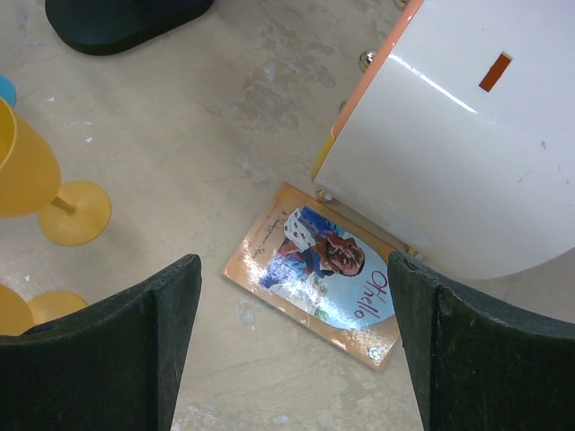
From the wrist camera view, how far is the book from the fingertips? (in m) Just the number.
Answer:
0.245
